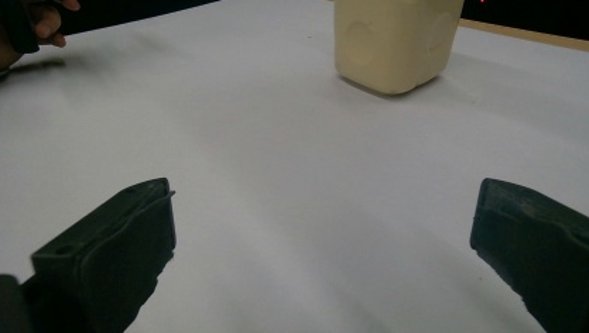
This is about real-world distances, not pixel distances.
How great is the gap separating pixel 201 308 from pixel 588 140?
255mm

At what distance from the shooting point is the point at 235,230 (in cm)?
16.7

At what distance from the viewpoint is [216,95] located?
0.291 meters

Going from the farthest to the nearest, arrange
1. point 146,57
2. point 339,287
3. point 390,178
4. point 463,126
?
point 146,57
point 463,126
point 390,178
point 339,287

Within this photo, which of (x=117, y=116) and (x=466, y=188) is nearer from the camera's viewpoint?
(x=466, y=188)

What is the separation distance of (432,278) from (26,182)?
26.3 centimetres

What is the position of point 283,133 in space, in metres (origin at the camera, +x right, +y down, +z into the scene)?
(-0.009, -0.025, 0.234)

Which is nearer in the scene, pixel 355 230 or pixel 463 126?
pixel 355 230

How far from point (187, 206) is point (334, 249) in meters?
0.091

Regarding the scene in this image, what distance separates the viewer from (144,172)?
0.694 ft

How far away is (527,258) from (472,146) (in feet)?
0.501

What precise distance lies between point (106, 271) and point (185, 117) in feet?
0.722

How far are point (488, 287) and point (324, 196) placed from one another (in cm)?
8.9

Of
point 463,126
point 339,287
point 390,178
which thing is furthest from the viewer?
point 463,126

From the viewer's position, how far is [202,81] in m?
0.318

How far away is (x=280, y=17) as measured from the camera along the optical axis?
47.4 cm

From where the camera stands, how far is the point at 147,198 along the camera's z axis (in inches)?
2.99

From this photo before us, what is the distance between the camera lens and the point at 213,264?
0.152 metres

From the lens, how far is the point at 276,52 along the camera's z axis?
14.22 inches

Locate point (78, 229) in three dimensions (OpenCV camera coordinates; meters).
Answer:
(-0.045, 0.013, 0.063)

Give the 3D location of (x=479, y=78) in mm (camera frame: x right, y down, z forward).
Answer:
(168, -80, 276)

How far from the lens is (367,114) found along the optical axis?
24.4cm
